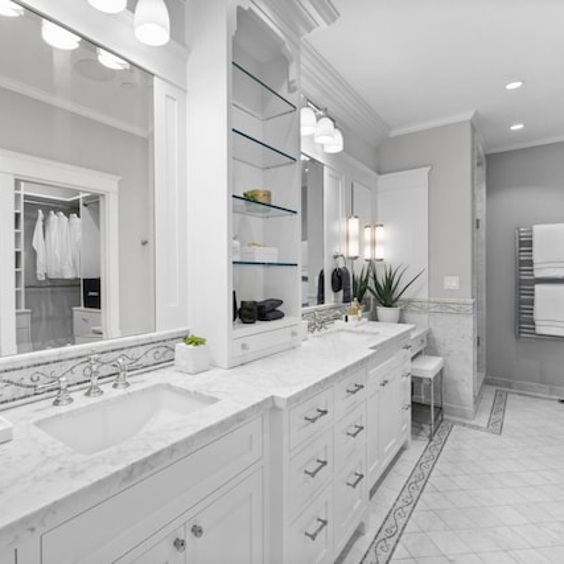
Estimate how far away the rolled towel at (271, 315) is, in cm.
185.8
